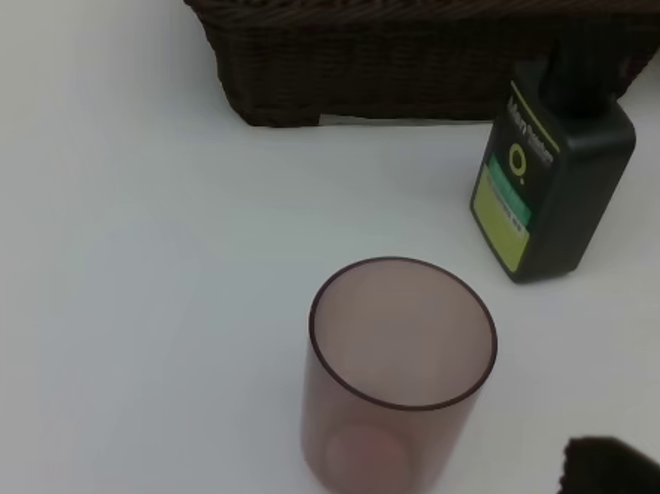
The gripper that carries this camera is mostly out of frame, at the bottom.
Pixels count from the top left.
**Question:** With respect to the TCP, which is closer, the dark brown basket near (343,2) or the bottle near (562,142)?
Options: the dark brown basket | the bottle
**Answer:** the bottle

**Question:** how much do we shift the wrist sideways to center the fingers on the cup near (403,337)
Options: left 2.6 in | right 2.6 in
**Answer:** right 2.6 in

**Question:** Distance the end effector must still advance to draw even with the cup near (403,337)?
Options: 5.3 in | 9.1 in | 3.0 in
**Answer:** 9.1 in

